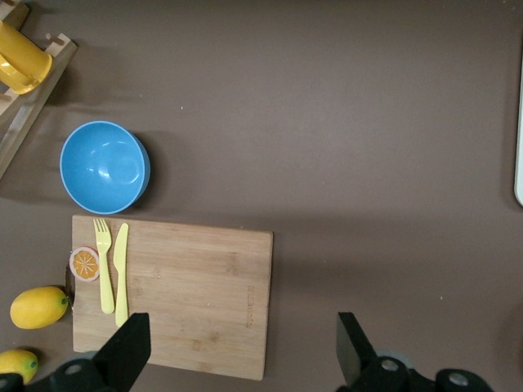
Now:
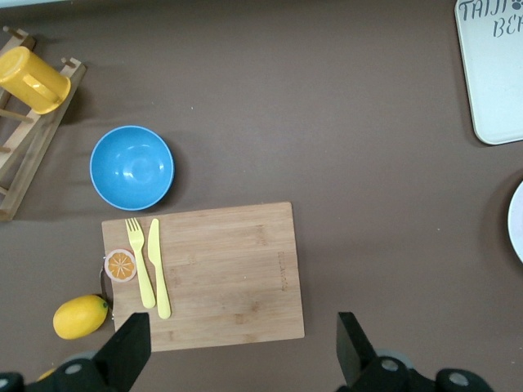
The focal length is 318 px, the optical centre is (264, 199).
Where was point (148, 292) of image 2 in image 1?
[108, 297]
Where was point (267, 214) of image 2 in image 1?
[243, 242]
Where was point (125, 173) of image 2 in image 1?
[100, 171]
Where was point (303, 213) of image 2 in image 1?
[285, 248]
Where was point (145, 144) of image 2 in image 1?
[122, 144]
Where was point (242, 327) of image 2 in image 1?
[198, 354]
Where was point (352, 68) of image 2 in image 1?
[374, 88]
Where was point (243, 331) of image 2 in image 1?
[198, 358]
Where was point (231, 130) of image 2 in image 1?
[220, 140]
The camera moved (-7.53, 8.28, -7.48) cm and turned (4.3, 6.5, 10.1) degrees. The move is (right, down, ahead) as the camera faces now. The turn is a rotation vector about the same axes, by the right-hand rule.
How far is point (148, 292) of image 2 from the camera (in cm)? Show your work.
Match in image 1: (108, 297)
Lens distortion: small
Corrected for the turn = (108, 297) rotated by (-4.3, -6.5, -10.1) degrees = (79, 363)
Disparity in y = 363 − 292 = 71 px
Pixels from centre = 363 − 199 = 164 px
Depth = (focal length × move down − pixels from centre × move ahead) / disparity = (318 × 8.28 − 164 × (-7.48)) / 71 = (2633.04 − (-1226.72)) / 71 = 3859.76 / 71 = 54.4 cm
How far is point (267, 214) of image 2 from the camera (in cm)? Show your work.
Match in image 1: (243, 242)
Lens distortion: small
Corrected for the turn = (243, 242) rotated by (-4.3, -6.5, -10.1) degrees = (216, 274)
Disparity in y = 274 − 214 = 60 px
Pixels from centre = 274 − 199 = 75 px
Depth = (focal length × move down − pixels from centre × move ahead) / disparity = (318 × 8.28 − 75 × (-7.48)) / 60 = (2633.04 − (-561)) / 60 = 3194.04 / 60 = 53.2 cm
